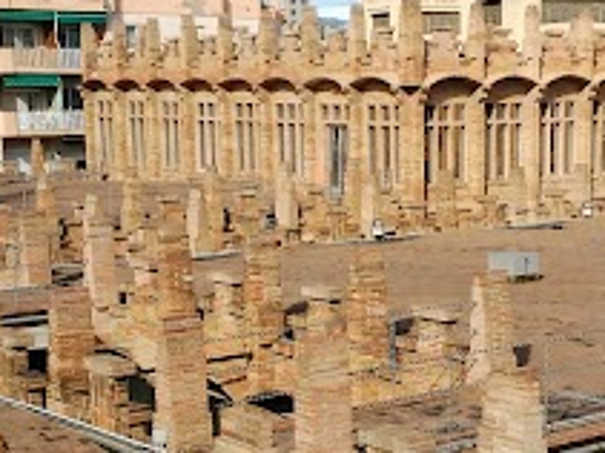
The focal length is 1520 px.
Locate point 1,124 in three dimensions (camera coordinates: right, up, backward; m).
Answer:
(-10.42, 3.50, -53.71)

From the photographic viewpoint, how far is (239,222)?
1105 inches

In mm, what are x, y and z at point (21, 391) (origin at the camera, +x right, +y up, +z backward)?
(-3444, -2030, -18801)

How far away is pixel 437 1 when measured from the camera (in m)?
57.5

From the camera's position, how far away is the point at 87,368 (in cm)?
1812

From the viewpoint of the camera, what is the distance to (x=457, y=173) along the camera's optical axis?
3642 cm

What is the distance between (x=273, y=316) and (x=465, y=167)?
706 inches

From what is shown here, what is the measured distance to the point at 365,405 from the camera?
1645cm

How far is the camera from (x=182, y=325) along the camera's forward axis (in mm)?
16097

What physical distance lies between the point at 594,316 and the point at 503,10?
117ft

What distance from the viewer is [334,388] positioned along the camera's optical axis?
43.7 feet

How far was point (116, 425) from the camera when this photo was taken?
17232 mm

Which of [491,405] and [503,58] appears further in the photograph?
[503,58]

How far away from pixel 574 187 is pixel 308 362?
819 inches

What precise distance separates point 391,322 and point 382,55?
1712 centimetres

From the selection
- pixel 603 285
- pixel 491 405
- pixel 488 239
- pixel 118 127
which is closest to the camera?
pixel 491 405

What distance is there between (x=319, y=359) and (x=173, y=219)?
350 inches

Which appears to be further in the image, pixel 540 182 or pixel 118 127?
pixel 118 127

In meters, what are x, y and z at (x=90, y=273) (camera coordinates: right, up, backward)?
(-2.95, -0.67, -21.36)

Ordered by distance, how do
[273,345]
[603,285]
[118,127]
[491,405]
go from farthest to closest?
[118,127], [603,285], [273,345], [491,405]

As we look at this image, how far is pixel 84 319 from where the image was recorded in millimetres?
19612

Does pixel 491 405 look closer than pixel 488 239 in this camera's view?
Yes

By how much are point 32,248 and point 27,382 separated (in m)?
5.95
